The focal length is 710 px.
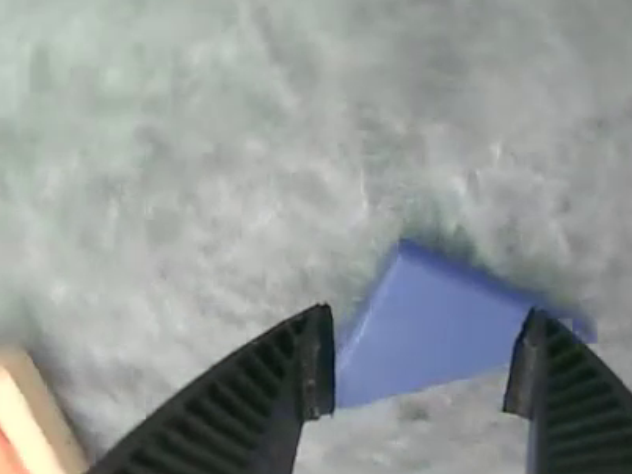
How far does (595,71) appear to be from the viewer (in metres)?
0.12

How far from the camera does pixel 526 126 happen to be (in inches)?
5.21

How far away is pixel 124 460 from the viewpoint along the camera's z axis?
91 mm

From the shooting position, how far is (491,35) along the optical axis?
12.4cm

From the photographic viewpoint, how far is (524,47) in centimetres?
12.4

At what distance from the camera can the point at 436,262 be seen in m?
0.15

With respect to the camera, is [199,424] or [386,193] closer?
[199,424]

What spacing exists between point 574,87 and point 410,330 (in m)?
0.06

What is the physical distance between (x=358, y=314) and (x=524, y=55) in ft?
0.22

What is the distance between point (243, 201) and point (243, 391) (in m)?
0.05

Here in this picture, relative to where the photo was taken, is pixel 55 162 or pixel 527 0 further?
pixel 55 162

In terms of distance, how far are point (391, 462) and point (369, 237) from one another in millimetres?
69

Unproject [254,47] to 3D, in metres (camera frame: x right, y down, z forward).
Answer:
(-0.011, -0.035, 0.131)

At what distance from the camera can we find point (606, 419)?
98mm

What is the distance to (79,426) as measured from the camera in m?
0.19

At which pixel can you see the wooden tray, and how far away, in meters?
[19, 390], 0.174 meters

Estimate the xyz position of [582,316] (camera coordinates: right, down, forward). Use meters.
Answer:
(0.059, 0.018, 0.155)

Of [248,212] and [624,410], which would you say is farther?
[248,212]
